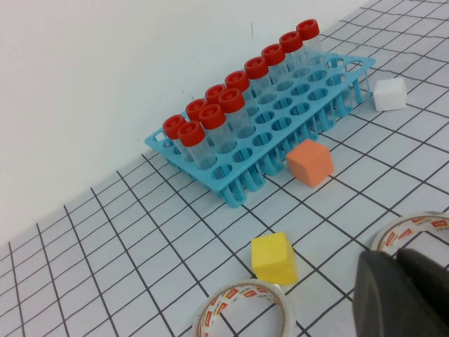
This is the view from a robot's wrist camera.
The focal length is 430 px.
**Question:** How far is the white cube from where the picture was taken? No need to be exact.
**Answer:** ~534 mm.

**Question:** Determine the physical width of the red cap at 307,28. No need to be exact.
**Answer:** ~27 mm.

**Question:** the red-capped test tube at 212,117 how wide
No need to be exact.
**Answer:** ~25 mm.

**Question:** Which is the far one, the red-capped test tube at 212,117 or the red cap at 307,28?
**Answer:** The red cap.

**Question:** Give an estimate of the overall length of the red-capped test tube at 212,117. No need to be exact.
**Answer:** ~62 mm.

